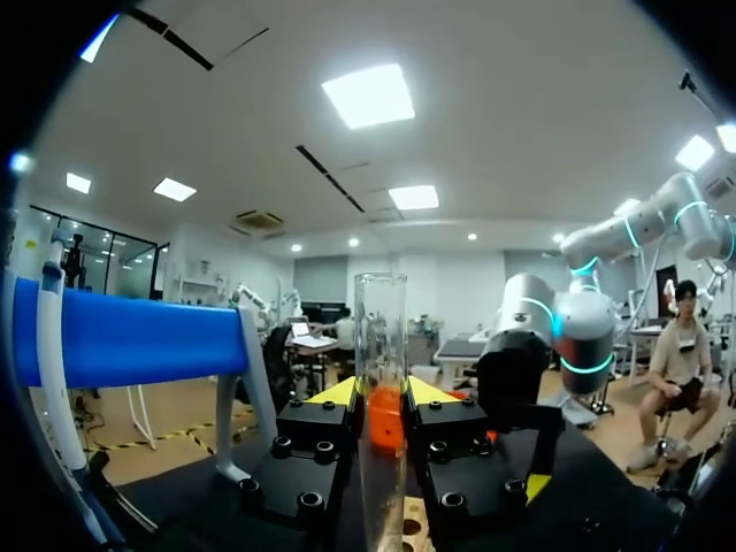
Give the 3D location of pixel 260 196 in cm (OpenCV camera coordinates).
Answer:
(-167.9, -128.8, 295.1)

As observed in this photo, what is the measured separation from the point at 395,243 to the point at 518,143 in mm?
3399

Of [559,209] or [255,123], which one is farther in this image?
[559,209]

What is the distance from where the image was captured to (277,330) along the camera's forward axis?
147.8cm

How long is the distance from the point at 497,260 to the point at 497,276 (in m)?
0.365

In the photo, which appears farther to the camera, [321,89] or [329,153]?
[329,153]

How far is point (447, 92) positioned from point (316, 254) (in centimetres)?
504.7

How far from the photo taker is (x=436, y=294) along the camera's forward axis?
16.899 feet

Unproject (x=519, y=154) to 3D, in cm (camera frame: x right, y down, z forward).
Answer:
(142.9, -137.7, 194.7)

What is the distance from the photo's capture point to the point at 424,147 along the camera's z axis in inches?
82.59

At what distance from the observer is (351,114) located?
1.583 meters

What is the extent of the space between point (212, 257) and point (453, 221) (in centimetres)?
452.8

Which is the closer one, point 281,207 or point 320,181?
point 320,181

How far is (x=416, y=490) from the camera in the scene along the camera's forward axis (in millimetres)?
271

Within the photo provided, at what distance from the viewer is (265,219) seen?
12.288ft

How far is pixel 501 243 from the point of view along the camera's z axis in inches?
180.36

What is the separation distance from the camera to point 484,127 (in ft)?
5.482
